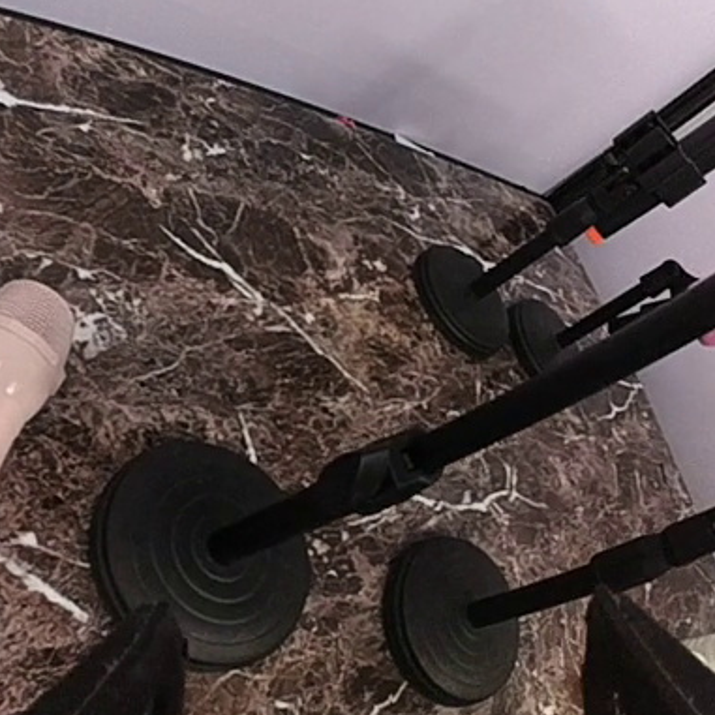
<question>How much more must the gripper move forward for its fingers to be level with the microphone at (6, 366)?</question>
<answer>5.1 inches</answer>
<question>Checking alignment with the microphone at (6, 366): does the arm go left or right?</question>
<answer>left</answer>
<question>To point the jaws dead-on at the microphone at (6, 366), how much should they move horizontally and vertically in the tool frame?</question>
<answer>left 5.7 inches, down 1.1 inches</answer>
